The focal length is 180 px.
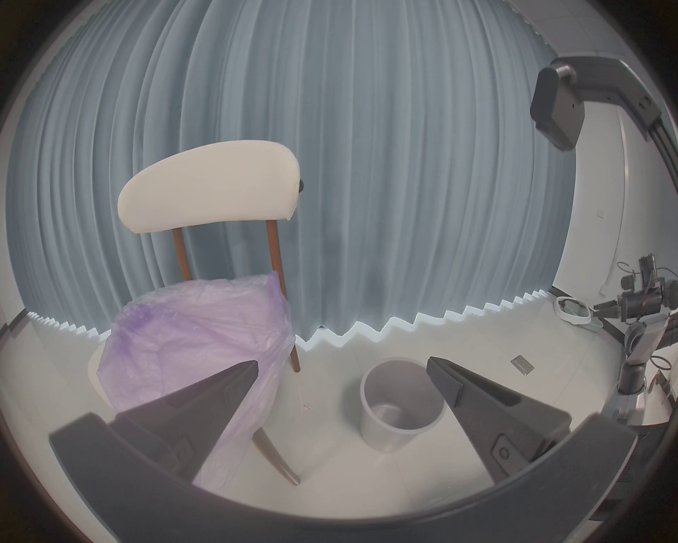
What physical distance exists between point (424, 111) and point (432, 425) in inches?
41.33

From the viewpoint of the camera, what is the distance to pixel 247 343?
25.4cm

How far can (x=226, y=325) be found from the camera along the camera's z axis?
280 millimetres

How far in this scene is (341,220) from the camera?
654mm

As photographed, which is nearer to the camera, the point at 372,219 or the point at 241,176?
the point at 241,176

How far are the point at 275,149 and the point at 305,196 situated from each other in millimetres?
282

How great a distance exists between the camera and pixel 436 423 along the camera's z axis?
0.31m

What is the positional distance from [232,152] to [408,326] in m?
1.10

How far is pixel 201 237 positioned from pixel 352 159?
0.62 metres

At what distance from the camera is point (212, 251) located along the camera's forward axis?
63.2 cm

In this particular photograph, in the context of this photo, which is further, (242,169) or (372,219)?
(372,219)

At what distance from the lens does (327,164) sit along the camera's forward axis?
0.61 meters

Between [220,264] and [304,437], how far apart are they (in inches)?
27.81

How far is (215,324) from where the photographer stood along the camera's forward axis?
0.904 feet

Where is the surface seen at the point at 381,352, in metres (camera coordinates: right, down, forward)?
(0.200, 0.389, 0.819)

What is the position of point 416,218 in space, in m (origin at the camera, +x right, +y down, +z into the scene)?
(0.355, -0.245, 0.791)

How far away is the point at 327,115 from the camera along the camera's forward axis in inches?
20.66

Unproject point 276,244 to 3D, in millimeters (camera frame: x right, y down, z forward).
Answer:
(-169, -74, 475)

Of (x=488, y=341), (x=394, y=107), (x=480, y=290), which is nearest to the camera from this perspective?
(x=394, y=107)

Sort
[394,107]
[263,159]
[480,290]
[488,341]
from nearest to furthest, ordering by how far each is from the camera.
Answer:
[263,159], [394,107], [488,341], [480,290]

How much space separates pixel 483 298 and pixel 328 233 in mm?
1152

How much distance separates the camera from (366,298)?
2.966 feet
